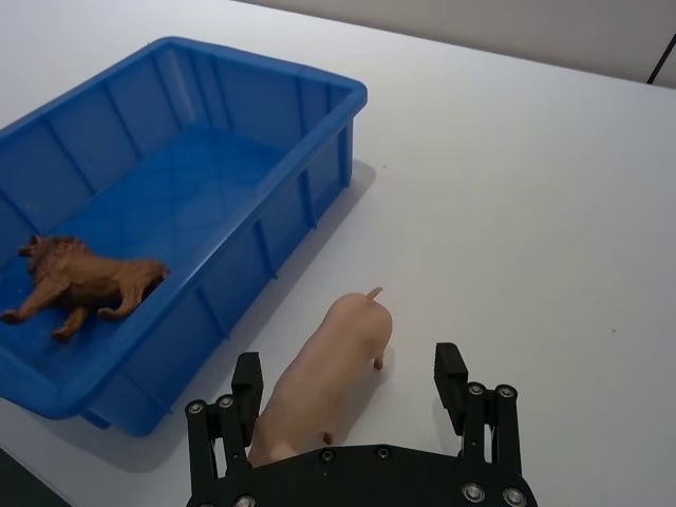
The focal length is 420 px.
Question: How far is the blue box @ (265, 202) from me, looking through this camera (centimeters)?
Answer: 20.5 cm

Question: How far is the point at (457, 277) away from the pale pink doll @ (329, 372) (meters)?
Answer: 0.119 m

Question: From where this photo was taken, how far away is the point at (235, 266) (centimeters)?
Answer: 21.0 cm

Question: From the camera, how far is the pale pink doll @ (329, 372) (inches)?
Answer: 6.8 in

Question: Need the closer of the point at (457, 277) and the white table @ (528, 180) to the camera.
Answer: the point at (457, 277)

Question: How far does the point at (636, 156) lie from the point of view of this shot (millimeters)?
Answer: 320 mm

